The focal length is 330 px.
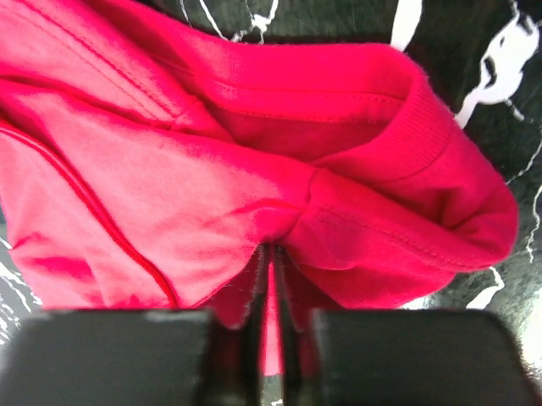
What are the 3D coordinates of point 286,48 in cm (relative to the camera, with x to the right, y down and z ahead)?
(0.4, -4.7, 9.8)

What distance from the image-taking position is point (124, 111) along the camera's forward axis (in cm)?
12.4

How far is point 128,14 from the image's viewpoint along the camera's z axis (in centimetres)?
10.8

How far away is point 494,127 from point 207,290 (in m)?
0.14

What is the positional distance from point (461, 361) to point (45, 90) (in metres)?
0.16

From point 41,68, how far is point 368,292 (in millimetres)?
152

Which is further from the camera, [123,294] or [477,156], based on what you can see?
[123,294]

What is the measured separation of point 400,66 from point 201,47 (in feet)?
0.20

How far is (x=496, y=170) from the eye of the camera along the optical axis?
0.334ft

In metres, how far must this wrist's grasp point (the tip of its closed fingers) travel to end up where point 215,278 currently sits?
0.03

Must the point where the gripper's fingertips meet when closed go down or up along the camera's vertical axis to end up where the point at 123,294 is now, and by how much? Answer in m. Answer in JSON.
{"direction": "down", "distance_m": 0.030}

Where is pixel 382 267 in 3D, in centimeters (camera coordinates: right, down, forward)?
(4.1, 2.3, 12.4)

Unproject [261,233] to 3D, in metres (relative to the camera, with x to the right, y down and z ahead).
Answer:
(-0.005, 0.011, 0.131)

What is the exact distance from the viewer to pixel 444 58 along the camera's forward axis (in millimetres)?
90

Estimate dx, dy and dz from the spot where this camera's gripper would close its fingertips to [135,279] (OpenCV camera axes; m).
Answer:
(-0.073, 0.020, 0.028)

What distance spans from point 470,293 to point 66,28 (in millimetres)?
178

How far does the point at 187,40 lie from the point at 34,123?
8.1 cm

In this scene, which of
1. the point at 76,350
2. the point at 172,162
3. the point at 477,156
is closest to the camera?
the point at 76,350

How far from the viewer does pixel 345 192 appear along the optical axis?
0.11 m

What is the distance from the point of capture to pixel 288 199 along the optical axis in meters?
0.12

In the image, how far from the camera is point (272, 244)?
13.3 cm

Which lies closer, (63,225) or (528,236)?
(528,236)

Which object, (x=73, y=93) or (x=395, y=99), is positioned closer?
(x=395, y=99)

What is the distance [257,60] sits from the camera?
0.10 metres

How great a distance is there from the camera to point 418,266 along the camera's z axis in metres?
0.12

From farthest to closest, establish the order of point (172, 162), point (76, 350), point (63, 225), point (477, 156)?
point (63, 225) → point (172, 162) → point (477, 156) → point (76, 350)

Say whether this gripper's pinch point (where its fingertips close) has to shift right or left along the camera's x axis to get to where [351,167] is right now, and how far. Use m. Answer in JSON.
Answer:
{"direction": "right", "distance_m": 0.027}
